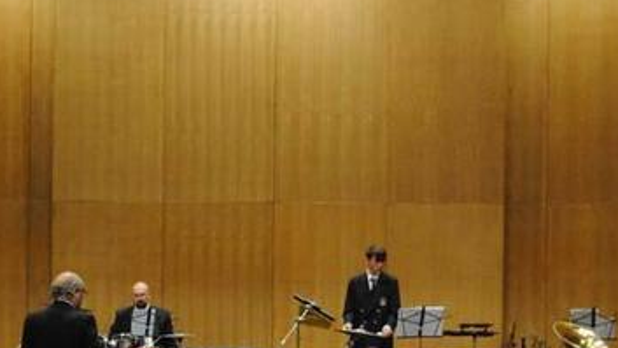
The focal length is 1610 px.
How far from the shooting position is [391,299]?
564 inches

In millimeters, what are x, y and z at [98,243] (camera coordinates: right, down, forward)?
(-2102, 698, 16043)

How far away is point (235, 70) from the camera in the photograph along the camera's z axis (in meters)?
16.0

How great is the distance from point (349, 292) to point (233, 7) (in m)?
3.33

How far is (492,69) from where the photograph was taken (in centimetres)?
1586

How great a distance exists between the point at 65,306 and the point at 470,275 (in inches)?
289

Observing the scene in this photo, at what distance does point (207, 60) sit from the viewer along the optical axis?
631 inches

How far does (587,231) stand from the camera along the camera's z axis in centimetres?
1588

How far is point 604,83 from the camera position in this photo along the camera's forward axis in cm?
1589

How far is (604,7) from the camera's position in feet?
52.4

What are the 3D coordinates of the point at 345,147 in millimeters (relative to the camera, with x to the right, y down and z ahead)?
(354, -254, 15907)

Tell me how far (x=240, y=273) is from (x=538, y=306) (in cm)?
290

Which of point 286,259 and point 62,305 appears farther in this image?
point 286,259

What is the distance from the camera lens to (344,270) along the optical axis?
15799mm

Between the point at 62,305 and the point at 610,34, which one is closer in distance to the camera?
the point at 62,305

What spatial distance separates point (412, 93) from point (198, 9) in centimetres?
227

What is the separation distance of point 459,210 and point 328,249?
1.32 meters

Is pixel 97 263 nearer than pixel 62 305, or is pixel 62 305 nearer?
pixel 62 305

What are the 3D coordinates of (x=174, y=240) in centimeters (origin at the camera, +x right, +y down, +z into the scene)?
(-134, 66, 1601)

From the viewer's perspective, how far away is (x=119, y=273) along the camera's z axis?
16.0m

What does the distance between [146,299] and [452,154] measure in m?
3.60
